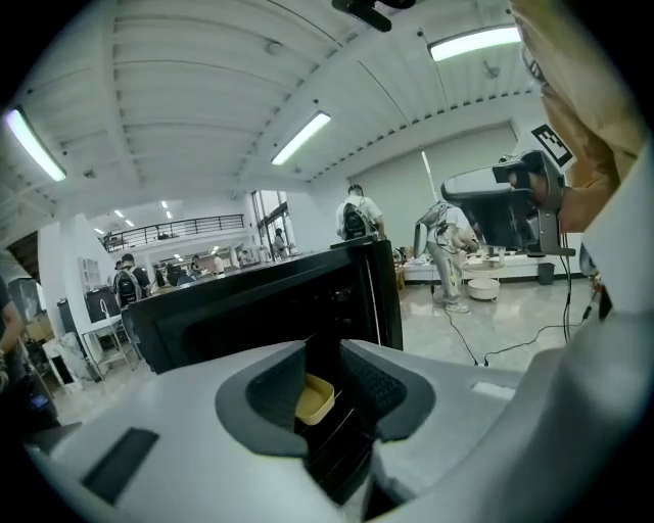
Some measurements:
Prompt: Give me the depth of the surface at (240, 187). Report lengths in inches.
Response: 109.7 in

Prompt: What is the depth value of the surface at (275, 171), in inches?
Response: 118.3 in

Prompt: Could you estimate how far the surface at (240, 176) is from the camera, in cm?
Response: 258.3 cm

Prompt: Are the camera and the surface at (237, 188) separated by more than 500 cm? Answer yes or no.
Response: no

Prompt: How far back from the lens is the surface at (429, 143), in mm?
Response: 2130 mm

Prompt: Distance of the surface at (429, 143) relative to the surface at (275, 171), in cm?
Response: 312.6 cm

